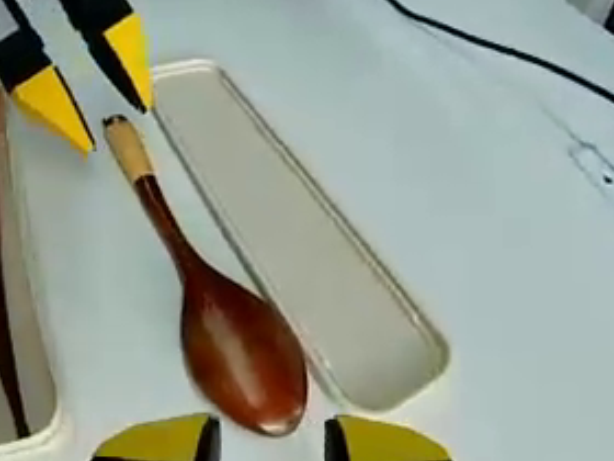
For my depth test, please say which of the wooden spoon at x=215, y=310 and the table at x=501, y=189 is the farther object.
table

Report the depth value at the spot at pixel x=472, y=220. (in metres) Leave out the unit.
0.245

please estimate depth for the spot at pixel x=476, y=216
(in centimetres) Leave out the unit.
24.8

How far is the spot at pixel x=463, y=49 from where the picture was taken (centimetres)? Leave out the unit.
41.9

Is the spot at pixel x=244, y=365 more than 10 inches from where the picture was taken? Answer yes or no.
No

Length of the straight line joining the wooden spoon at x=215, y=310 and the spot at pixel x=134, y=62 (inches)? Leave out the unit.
5.1

